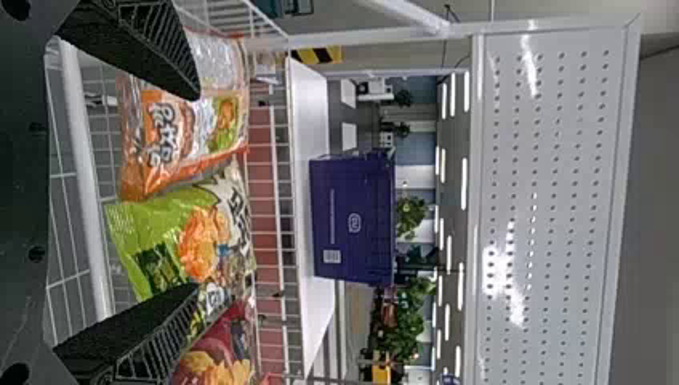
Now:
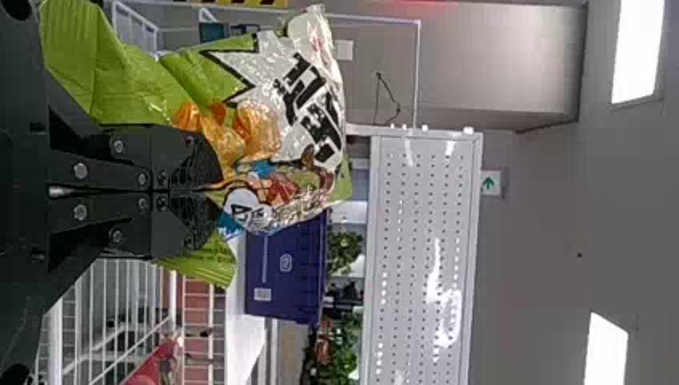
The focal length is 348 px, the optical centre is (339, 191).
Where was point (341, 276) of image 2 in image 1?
[405, 242]
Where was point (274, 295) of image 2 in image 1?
[344, 257]
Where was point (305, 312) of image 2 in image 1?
[375, 273]
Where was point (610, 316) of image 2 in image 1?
out of view
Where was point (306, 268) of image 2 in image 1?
[376, 228]
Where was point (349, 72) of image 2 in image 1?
hidden
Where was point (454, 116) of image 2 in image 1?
hidden
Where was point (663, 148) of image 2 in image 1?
out of view
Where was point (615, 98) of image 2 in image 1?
out of view
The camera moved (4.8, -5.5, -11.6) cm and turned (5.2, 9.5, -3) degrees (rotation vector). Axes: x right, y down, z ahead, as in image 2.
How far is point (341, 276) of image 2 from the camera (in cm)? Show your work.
Match in image 1: (405, 242)
Lens distortion: small
Corrected for the turn = (405, 242) rotated by (-5.2, -9.5, 3) degrees = (344, 276)
Parallax in x = 344 − 341 = 3 px, too small to triangulate
Estimated depth ≈ 940.2 cm
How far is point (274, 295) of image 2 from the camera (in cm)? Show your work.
Match in image 1: (344, 257)
Lens distortion: small
Corrected for the turn = (344, 257) rotated by (-5.2, -9.5, 3) degrees = (281, 290)
Parallax in x = 281 − 274 = 7 px, too small to triangulate
Estimated depth ≈ 149.2 cm
